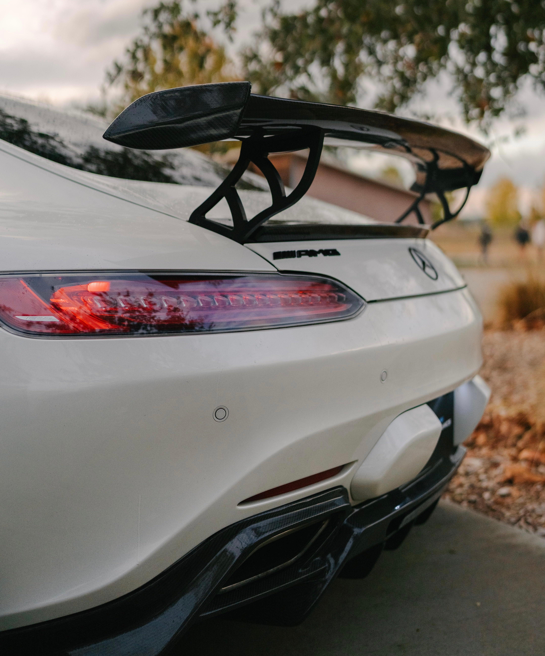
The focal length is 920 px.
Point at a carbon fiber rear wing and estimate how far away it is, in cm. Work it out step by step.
Position in the image: (292, 134)
Edges: (109, 126), (484, 163)
Apparent size = sqrt((484 - 109)^2 + (163 - 126)^2) = 377 px
Physical size: about 81.1 cm
Distance from the camera = focal length * physical size / apparent size = 920 * 81.1 / 377 = 197.9 cm
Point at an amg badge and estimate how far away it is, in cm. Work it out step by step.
Position in the image: (304, 253)
Edges: (273, 255), (338, 251)
Apparent size = sqrt((338 - 273)^2 + (255 - 251)^2) = 65 px
Physical size: about 14.2 cm
Distance from the camera = focal length * physical size / apparent size = 920 * 14.2 / 65 = 201.0 cm
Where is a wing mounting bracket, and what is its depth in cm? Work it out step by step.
Position in the image: (261, 160)
Edges: (210, 229), (319, 128)
Apparent size = sqrt((319 - 210)^2 + (229 - 128)^2) = 149 px
Physical size: about 32.3 cm
Distance from the camera = focal length * physical size / apparent size = 920 * 32.3 / 149 = 199.4 cm
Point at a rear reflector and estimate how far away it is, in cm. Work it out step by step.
Position in the image: (295, 485)
Edges: (239, 504), (343, 466)
Apparent size = sqrt((343 - 239)^2 + (504 - 466)^2) = 111 px
Physical size: about 23.4 cm
Distance from the camera = focal length * physical size / apparent size = 920 * 23.4 / 111 = 193.9 cm
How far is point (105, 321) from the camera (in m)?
1.755
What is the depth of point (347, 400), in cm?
196.4
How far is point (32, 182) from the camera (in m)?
1.971
